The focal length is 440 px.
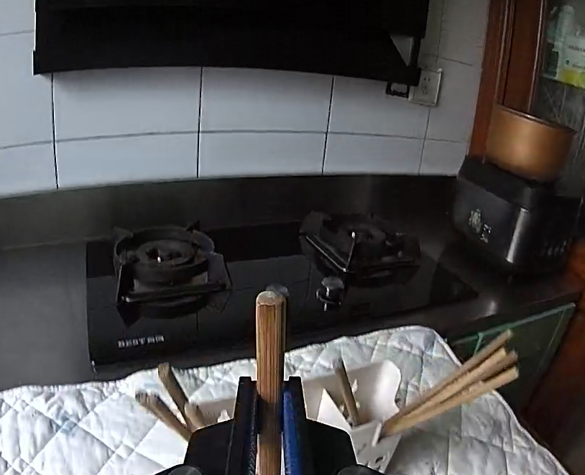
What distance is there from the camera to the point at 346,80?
3.497 feet

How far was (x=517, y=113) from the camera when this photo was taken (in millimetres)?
875

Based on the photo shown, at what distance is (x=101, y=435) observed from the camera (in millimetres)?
422

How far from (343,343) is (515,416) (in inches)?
10.79

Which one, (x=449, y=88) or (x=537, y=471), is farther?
(x=449, y=88)

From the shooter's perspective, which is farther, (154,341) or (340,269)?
(340,269)

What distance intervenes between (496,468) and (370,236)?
59.2 centimetres

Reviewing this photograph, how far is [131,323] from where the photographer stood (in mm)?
657

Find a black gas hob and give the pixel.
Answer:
(267, 274)

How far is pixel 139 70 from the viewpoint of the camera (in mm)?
859

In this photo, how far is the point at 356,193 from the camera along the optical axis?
3.866 ft

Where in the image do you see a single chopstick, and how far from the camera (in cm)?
(269, 446), 11.5 cm

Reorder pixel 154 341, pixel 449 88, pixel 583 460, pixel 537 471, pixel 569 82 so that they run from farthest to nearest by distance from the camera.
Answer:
pixel 583 460, pixel 449 88, pixel 569 82, pixel 154 341, pixel 537 471

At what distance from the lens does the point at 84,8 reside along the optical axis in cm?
70.3

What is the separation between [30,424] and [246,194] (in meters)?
0.741

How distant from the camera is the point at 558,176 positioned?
90.9cm

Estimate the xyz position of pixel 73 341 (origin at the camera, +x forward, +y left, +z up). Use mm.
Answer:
(597, 330, -152)

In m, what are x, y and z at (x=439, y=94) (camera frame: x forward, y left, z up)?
(1.194, -0.426, 0.420)

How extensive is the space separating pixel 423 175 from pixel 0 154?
110.8 cm
